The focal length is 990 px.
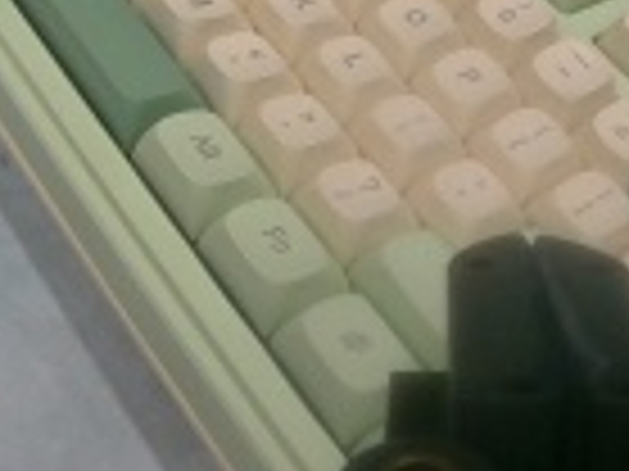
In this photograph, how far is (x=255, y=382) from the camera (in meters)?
0.159

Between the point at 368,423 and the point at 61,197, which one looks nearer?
the point at 368,423

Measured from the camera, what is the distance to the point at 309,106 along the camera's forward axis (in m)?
0.190

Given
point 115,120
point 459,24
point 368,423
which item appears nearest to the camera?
point 368,423

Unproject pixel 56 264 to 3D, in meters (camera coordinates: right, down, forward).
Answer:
(-0.048, 0.006, 0.195)

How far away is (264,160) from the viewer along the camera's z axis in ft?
0.606

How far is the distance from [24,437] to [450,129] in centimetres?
9.4

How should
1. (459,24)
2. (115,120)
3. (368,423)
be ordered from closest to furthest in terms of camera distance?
(368,423)
(115,120)
(459,24)

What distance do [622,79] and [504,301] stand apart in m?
0.127

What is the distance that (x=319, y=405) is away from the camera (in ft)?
0.515

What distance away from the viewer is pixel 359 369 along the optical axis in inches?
6.10

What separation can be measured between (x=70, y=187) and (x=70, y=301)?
0.070 ft

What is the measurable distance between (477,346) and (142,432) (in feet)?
0.327

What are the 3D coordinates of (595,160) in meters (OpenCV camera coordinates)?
(0.056, -0.015, 0.191)

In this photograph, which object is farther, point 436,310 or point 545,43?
point 545,43

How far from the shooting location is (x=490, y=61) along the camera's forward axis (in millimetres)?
201

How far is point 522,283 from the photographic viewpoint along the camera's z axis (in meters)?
0.104

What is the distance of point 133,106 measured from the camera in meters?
0.186

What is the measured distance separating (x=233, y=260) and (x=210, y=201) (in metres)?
0.012

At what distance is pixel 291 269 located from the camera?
0.542ft

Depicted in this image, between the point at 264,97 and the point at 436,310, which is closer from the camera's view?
the point at 436,310

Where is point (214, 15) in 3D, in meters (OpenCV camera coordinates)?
(-0.019, -0.043, 0.202)

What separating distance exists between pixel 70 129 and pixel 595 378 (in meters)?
0.131
